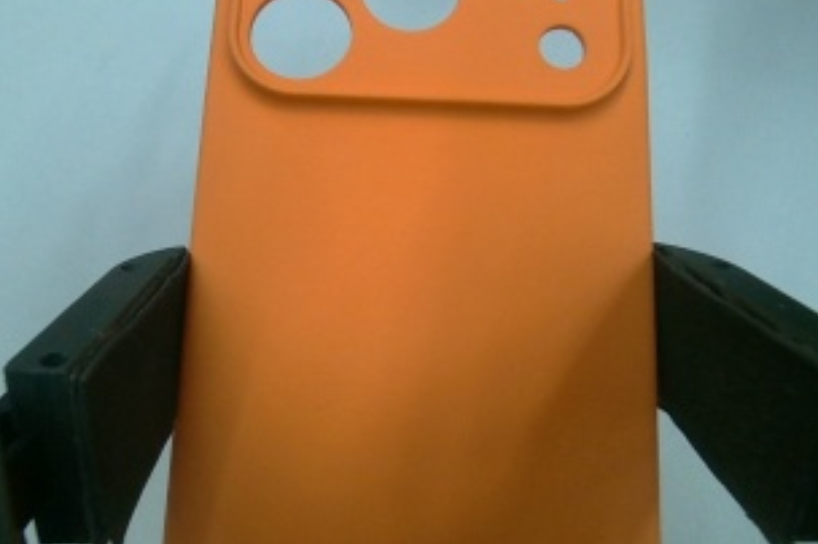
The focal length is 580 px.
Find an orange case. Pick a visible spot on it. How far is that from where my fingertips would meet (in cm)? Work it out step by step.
Where the fingertips would meet: pixel (408, 278), depth ≈ 11.2 cm
Orange case: pixel (415, 421), depth ≈ 7.9 cm
Ahead = object depth − fingertip depth = 7.9 − 11.2 = -3.3 cm
Right of the fingertips ≈ -0.2 cm
Down from the fingertips ≈ 1.7 cm
Total distance = √(ahead² + right² + down²) = √((-3.3)² + (-0.2)² + 1.7²) = 3.7 cm
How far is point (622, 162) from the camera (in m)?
0.085
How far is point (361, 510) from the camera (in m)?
0.077
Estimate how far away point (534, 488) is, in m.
0.077
